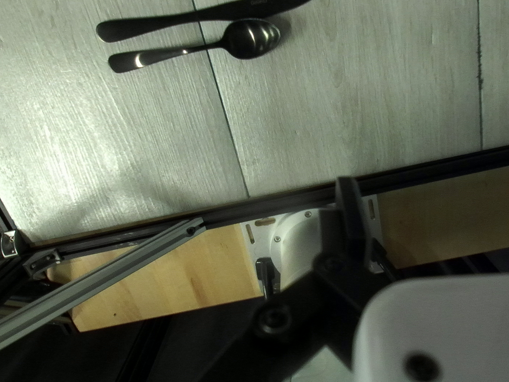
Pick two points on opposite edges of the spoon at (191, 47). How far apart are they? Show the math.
Actual size: about 19.6 cm
Endpoints: (108, 62), (280, 33)
Apparent size = sqrt((280 - 108)^2 + (62 - 33)^2) = 174 px
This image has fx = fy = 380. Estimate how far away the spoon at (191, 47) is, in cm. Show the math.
Distance = focal length * actual size / apparent size = 380 * 19.6 / 174 = 42.8 cm
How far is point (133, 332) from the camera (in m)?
0.883
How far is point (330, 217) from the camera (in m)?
0.134
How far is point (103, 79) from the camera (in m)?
0.434
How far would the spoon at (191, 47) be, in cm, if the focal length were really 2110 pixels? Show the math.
Distance = focal length * actual size / apparent size = 2110 * 19.6 / 174 = 237.7 cm
